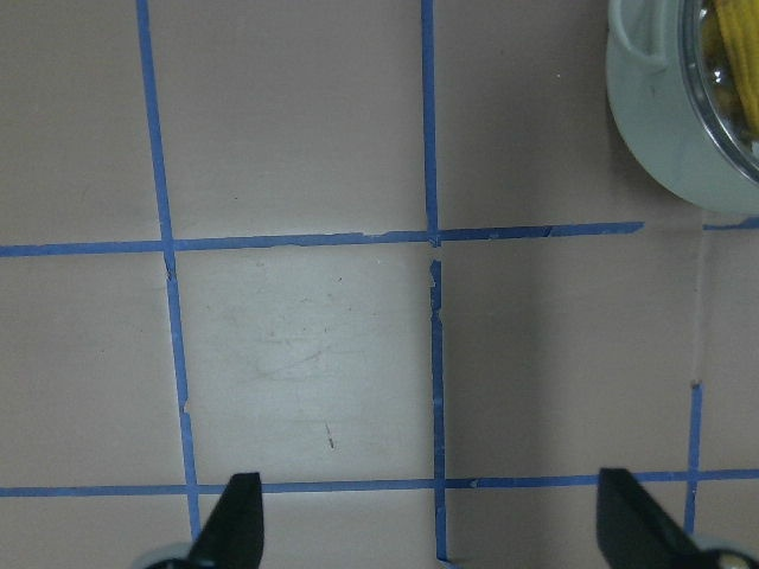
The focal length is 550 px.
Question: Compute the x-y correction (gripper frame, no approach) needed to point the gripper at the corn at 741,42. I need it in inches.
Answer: Go 9.3 inches to the right and 7.9 inches up.

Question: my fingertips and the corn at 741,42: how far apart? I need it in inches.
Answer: About 15.6 inches.

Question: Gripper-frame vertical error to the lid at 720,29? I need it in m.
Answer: The up/down offset of the lid at 720,29 from the tool axis, in the end effector's frame, is 0.215 meters up.

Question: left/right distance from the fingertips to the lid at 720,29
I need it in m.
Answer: Around 0.228 meters to the right.

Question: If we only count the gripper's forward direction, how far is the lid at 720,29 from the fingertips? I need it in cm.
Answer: Looks like 26.1 centimeters.

